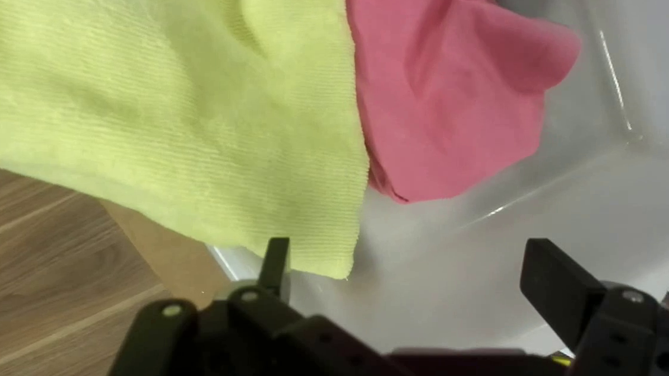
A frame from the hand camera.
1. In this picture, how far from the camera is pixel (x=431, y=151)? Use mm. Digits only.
225
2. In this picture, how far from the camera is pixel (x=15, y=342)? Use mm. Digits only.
587
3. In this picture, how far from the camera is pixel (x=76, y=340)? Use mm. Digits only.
594
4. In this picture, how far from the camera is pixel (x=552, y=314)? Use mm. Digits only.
140
